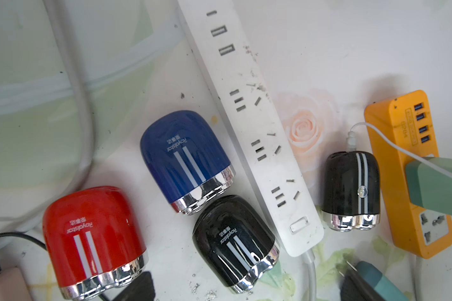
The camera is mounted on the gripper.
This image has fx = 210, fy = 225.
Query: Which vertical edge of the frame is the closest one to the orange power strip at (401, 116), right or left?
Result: Right.
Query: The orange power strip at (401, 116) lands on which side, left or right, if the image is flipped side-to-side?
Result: Left.
